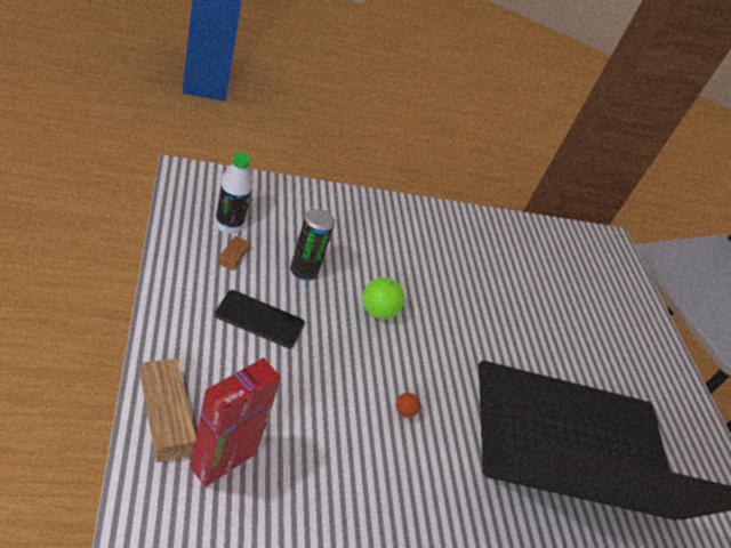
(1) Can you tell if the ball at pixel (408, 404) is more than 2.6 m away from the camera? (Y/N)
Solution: N
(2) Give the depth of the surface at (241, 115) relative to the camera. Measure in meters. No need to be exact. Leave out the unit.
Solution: 2.6
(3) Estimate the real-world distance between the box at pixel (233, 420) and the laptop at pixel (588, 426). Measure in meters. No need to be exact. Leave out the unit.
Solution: 0.6
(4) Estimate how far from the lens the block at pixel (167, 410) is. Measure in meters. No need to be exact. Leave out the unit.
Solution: 1.0
